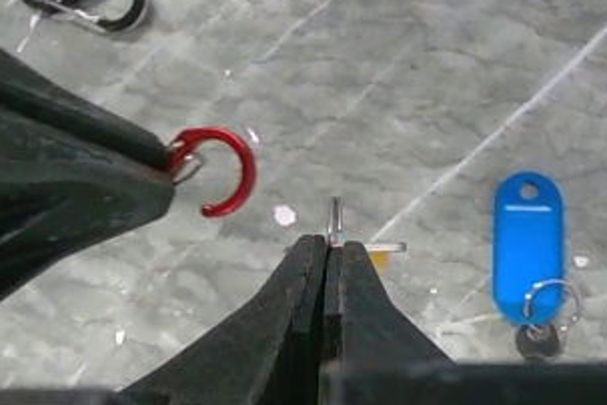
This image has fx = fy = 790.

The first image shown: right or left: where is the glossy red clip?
left
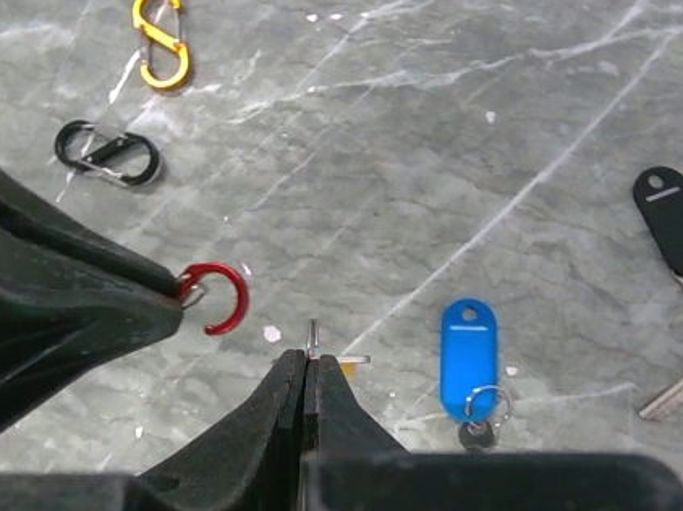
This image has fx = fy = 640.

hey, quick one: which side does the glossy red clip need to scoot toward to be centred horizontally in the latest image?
right
